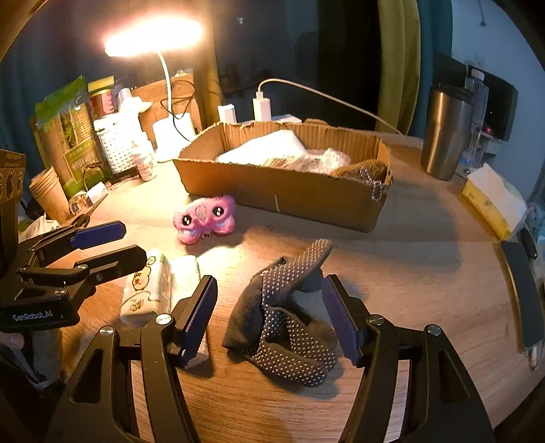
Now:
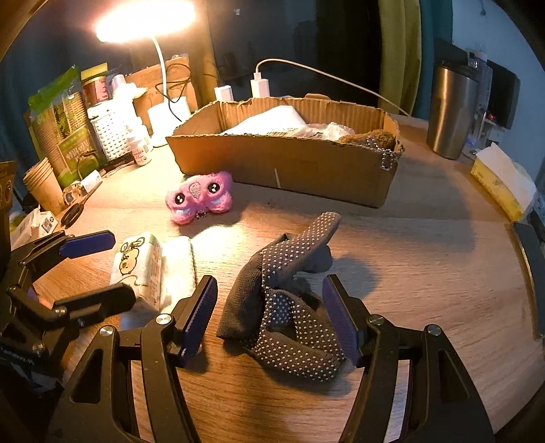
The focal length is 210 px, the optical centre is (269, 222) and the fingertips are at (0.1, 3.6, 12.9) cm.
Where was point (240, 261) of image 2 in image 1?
[242, 280]
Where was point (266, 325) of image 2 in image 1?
[265, 337]
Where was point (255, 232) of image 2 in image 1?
[256, 254]
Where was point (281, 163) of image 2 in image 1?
[281, 190]
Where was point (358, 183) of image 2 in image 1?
[350, 210]
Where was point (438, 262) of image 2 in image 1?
[423, 282]
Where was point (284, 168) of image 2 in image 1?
[283, 195]
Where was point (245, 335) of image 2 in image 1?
[247, 346]
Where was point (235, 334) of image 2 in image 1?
[238, 345]
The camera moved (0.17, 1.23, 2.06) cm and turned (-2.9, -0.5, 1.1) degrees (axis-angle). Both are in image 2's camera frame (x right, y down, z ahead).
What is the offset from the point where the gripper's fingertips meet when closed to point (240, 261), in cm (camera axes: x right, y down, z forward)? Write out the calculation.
In image 1: (242, 280)
Lens distortion: small
Corrected for the turn = (242, 280) rotated by (2.9, 0.5, -1.1) degrees = (245, 269)
Shift in y = 269 - 261 = 8 px, too small to triangulate
Estimated depth ~ 17.0 cm
Right of the camera = (x - centre x) * depth / focal length = (240 - 269) * 17.0 / 210 = -2.3 cm
Down from the camera = (y - centre y) * depth / focal length = (261 - 222) * 17.0 / 210 = 3.2 cm
Offset = (right, down, depth) - fingertips = (-2.3, 3.2, 17.0) - (0.1, 3.6, 12.9) = (-2.4, -0.4, 4.1) cm
Between the fingers? no
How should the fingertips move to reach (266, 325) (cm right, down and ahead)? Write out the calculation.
In image 1: (265, 337)
Lens distortion: too large to triangulate
Estimated depth ~ 11.9 cm
Right of the camera ~ -0.2 cm
Down from the camera ~ 6.3 cm
Offset = (right, down, depth) - fingertips = (-0.2, 6.3, 11.9) - (0.1, 3.6, 12.9) = (-0.3, 2.7, -1.0) cm
Between the fingers? no
